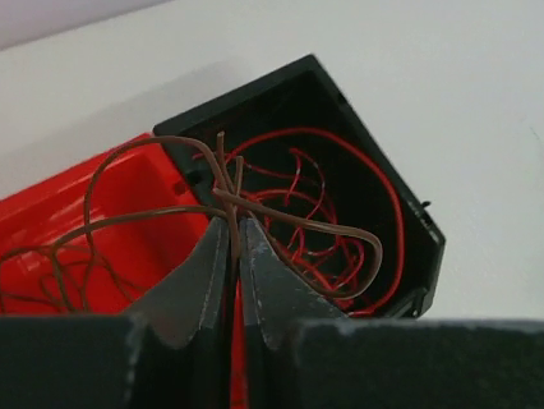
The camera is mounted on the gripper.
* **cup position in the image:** not visible
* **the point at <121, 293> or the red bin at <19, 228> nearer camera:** the red bin at <19, 228>
